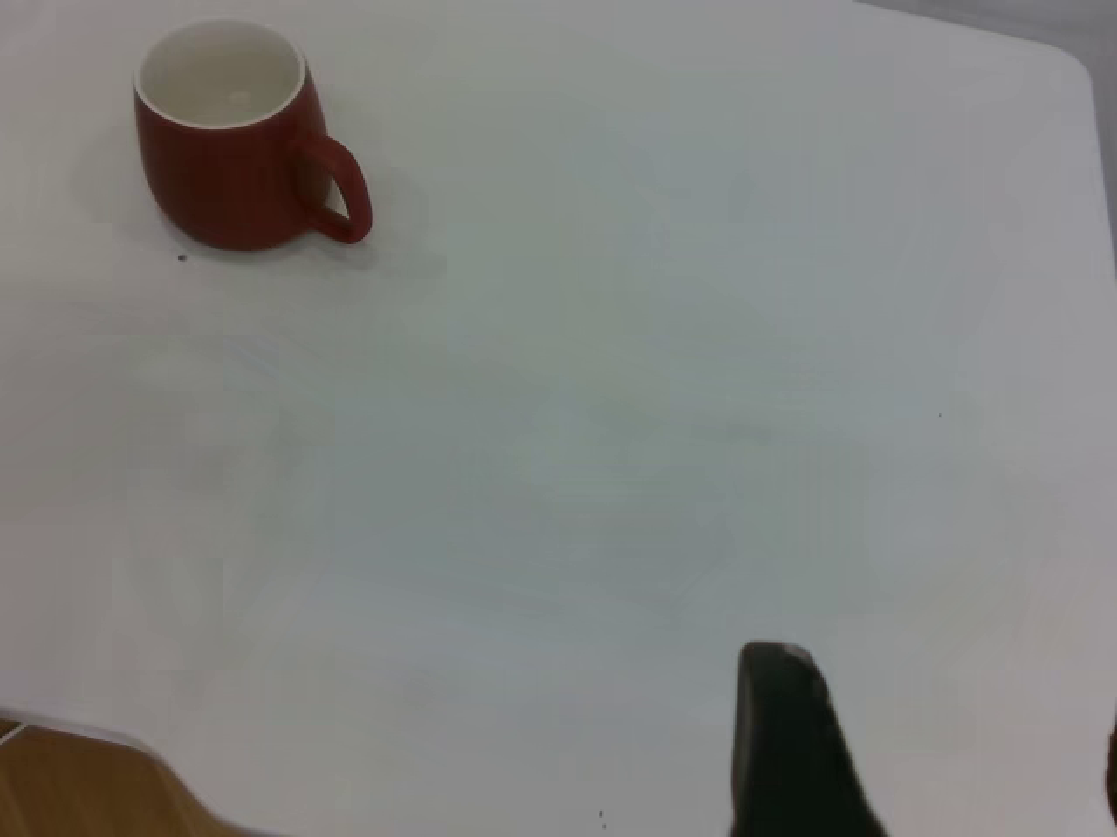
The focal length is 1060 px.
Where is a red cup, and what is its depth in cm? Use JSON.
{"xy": [229, 166], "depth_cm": 52.4}
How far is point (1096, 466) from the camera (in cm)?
56.1
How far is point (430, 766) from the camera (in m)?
0.454
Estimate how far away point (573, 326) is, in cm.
57.7
